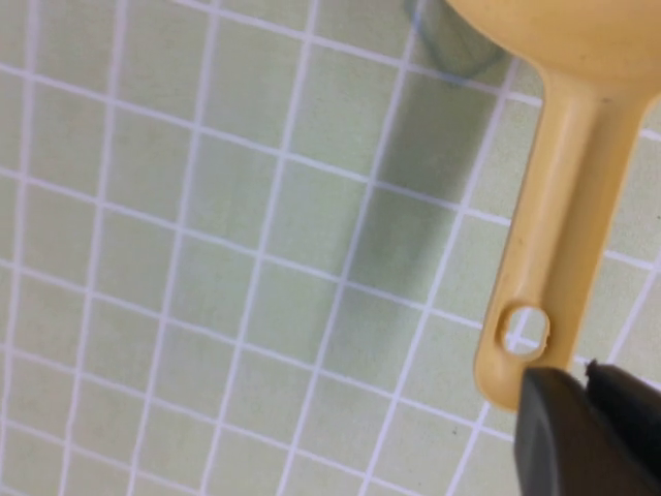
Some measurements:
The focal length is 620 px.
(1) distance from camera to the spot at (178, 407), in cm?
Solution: 36.0 centimeters
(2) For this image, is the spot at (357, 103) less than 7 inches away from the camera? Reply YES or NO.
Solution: NO
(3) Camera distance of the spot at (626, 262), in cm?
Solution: 27.0 centimeters
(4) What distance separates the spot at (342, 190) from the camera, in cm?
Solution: 29.8 centimeters
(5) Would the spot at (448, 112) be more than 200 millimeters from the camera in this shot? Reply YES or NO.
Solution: YES
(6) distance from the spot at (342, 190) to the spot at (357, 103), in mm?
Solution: 41 millimeters
